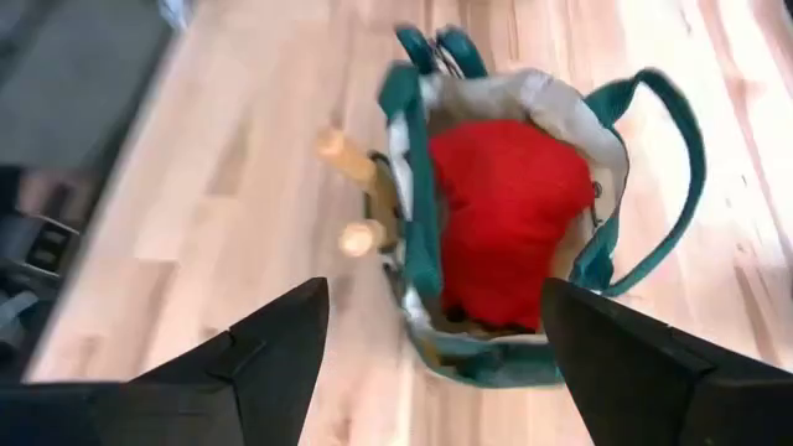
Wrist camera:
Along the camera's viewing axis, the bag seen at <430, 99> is 26 centimetres out.
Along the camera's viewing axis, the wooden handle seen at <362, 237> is 19 centimetres out.
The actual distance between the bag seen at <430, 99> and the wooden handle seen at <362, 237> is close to 12 centimetres.
